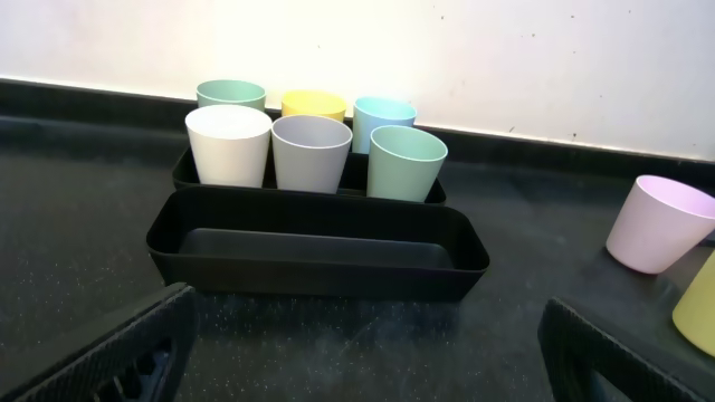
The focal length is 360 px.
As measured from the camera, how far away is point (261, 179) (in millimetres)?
374

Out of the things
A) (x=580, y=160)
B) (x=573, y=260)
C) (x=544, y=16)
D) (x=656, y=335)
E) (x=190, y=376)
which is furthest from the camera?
(x=580, y=160)

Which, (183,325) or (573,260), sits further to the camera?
(573,260)

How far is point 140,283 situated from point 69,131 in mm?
319

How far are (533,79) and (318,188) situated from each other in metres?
0.354

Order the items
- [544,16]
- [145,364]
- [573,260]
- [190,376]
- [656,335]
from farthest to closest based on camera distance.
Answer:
[544,16]
[573,260]
[656,335]
[190,376]
[145,364]

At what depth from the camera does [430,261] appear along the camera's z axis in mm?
355

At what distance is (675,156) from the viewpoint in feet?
1.918

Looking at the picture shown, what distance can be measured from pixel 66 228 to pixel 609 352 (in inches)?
15.65

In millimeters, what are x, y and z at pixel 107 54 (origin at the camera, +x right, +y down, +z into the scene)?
(-306, -187, 454)

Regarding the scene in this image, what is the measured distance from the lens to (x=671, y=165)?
58.8cm

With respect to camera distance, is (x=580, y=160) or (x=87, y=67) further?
(x=580, y=160)

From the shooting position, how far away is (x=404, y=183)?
0.359 metres

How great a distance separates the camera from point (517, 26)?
0.457 meters

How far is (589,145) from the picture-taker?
561mm

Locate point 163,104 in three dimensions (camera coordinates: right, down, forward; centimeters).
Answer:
(-24.6, -12.9, 47.6)

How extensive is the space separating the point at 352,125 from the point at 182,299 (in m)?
0.414

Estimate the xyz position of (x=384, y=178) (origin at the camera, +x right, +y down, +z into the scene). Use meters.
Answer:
(0.036, -0.024, 0.365)

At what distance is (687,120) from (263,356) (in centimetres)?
69.6

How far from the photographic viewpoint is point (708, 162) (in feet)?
1.938

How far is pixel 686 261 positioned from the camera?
43.3 centimetres

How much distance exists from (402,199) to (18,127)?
0.497m
